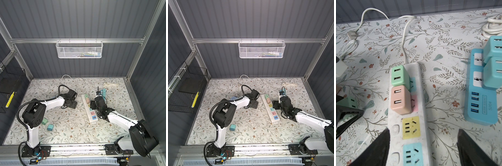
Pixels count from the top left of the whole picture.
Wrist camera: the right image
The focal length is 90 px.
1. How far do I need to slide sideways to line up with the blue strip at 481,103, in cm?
11.0 cm right.
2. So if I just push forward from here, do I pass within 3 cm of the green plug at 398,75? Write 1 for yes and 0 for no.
0
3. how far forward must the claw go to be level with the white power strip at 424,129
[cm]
5.3 cm.
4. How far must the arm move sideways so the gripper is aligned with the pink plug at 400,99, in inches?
1.4 in left.
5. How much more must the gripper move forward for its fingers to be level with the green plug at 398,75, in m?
0.100 m.
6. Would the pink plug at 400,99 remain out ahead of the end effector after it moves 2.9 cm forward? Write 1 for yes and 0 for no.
1
